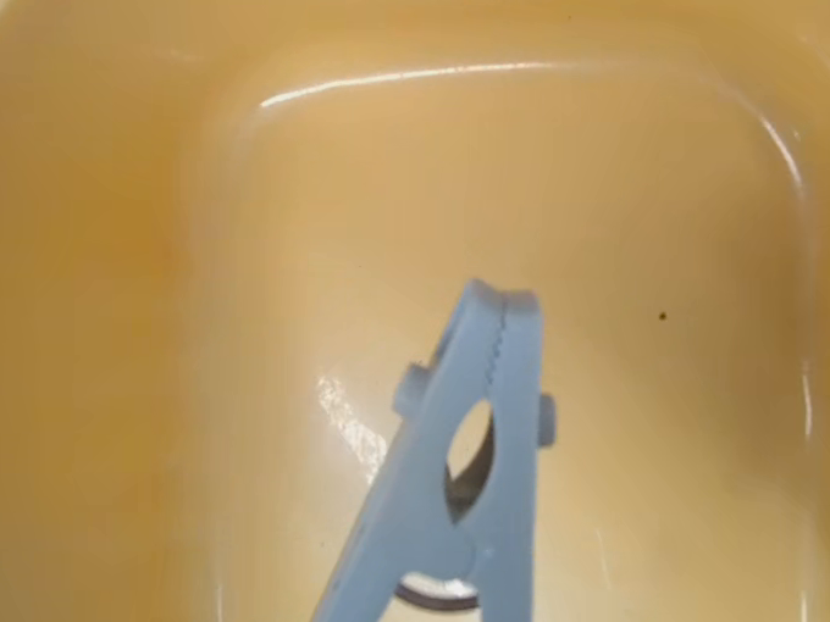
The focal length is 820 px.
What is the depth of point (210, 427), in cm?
18.5
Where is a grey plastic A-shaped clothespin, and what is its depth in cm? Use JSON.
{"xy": [448, 528], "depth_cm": 9.0}
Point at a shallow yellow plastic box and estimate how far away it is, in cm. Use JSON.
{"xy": [619, 65], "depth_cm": 16.9}
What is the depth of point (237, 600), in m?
0.185
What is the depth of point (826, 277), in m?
0.162
